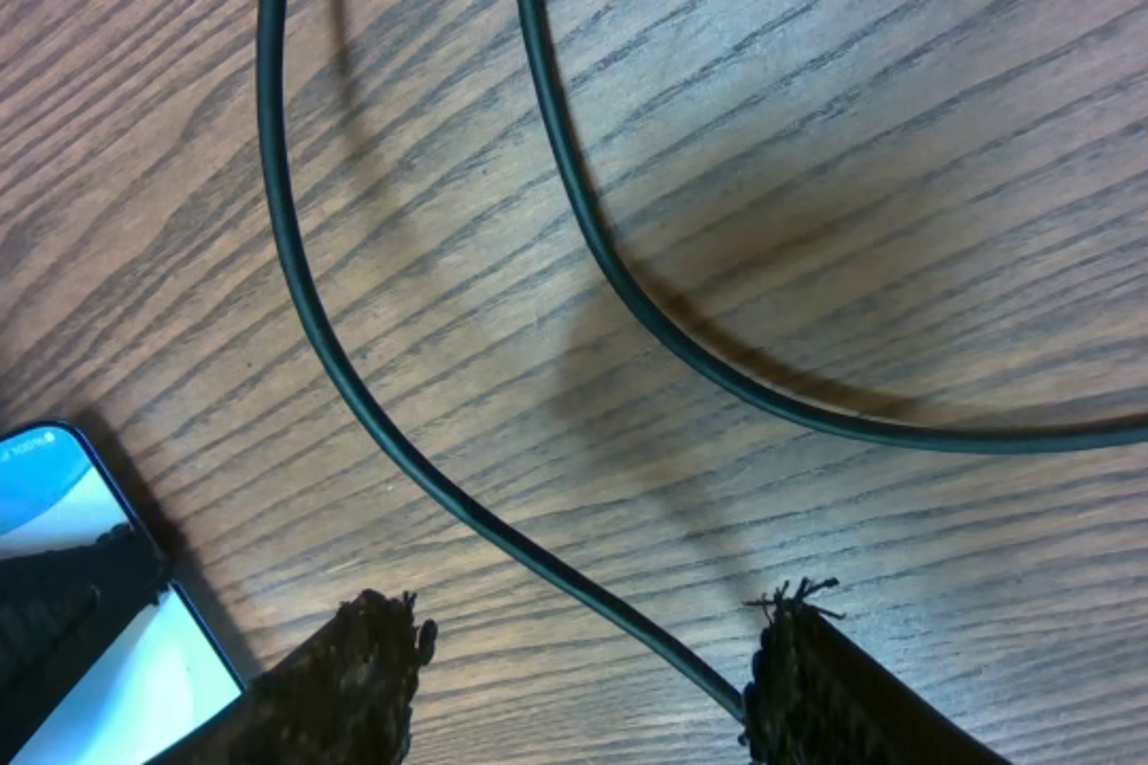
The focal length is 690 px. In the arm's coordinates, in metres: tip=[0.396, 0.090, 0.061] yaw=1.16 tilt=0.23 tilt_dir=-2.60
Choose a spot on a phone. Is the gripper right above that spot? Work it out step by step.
Phone: at (22, 498)
Spot straight below the gripper: (653, 443)
Gap right in the picture ≈ -0.177 m
Gap up in the picture ≈ -0.028 m
Picture right, in the arm's axes = (cos(yaw), sin(yaw)) = (cos(1.16), sin(1.16)) = (0.399, 0.917)
Picture up, in the arm's axes = (-sin(yaw), cos(yaw)) = (-0.917, 0.399)
Move = gap right * picture right + gap up * picture up = -0.177 * (0.399, 0.917) + (-0.028) * (-0.917, 0.399) = (-0.045, -0.173) m
Target = tip + move = (0.396, 0.090) + (-0.045, -0.173) = (0.351, -0.083) m
Distance to move = sqrt((-0.045)^2 + (-0.173)^2) = 0.179 m
Lined up (within 0.02 m)? 0.179 >= 0.02, so no
